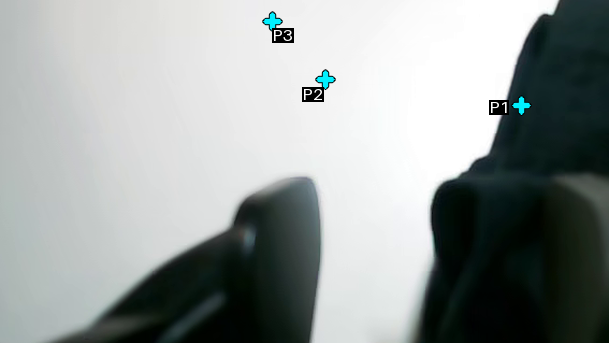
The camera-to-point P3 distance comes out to 227 millimetres.
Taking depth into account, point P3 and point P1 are 95 millimetres apart.
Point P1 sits 190 millimetres from the camera.
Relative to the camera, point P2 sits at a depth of 213 millimetres.
